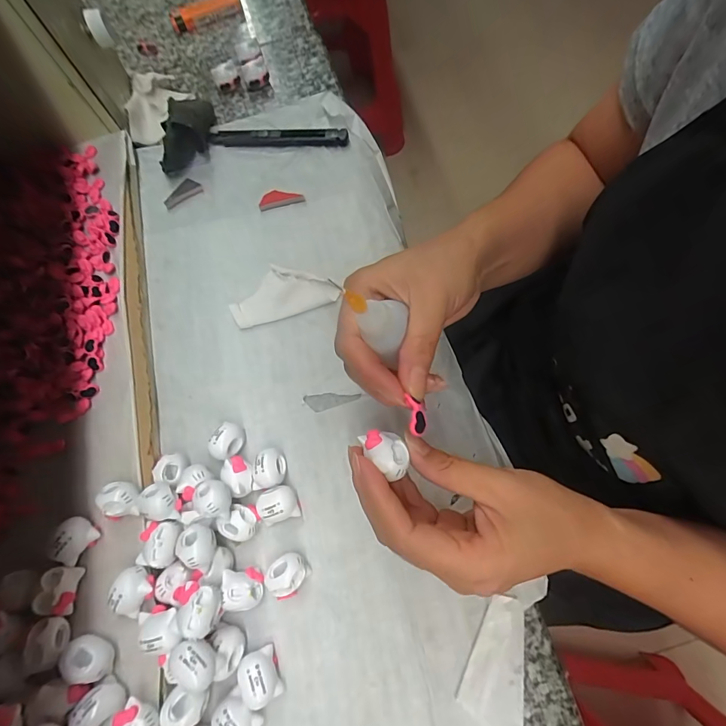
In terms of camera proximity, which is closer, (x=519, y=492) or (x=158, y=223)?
(x=519, y=492)

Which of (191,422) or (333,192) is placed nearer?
(191,422)

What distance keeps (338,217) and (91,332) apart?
211mm

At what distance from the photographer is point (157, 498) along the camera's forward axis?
0.23m

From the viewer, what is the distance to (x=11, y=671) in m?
0.21

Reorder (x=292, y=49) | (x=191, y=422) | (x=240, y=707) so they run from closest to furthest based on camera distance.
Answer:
1. (x=240, y=707)
2. (x=191, y=422)
3. (x=292, y=49)

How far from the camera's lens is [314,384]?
0.938ft

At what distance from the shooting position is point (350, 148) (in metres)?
0.36

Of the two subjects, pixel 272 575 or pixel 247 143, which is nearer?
pixel 272 575

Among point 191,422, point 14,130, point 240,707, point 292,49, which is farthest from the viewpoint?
point 292,49

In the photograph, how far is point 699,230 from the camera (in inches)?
7.55

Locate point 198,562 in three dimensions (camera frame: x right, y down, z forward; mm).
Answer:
(-93, 113, 222)

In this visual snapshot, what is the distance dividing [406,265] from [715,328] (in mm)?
149

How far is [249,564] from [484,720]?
157 millimetres

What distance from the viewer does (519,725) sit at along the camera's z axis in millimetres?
212

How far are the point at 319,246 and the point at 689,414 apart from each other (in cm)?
26.7

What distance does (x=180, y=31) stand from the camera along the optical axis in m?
0.43

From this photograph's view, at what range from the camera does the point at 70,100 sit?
323 millimetres

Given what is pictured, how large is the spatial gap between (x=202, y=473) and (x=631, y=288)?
0.914 ft

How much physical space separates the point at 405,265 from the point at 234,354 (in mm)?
157

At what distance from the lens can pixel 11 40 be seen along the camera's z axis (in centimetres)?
28.3

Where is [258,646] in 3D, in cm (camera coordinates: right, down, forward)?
(-6.2, 16.9, 23.4)

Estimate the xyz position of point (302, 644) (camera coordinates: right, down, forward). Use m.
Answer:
(-0.036, 0.168, 0.234)
